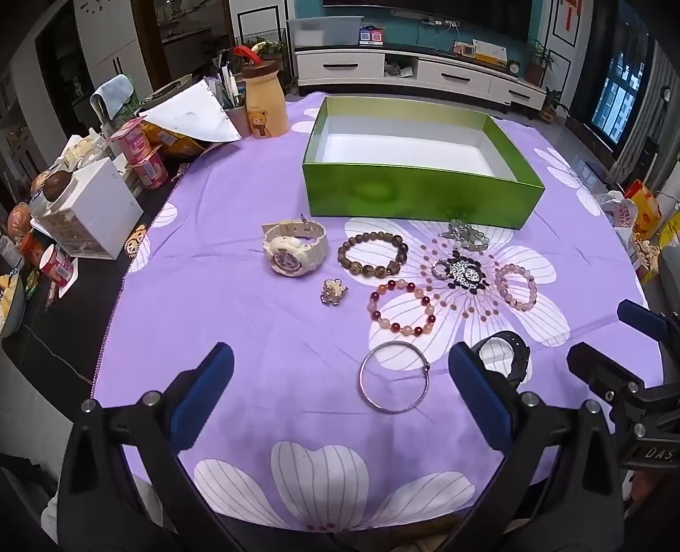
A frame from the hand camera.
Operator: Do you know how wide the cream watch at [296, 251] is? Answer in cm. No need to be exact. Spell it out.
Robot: six centimetres
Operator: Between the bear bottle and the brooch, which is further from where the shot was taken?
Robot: the bear bottle
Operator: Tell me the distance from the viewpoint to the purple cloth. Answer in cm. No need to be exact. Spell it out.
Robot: twenty-two centimetres
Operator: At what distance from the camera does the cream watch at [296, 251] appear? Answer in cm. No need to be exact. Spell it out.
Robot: twenty-two centimetres
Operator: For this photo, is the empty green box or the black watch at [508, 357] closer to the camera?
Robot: the black watch
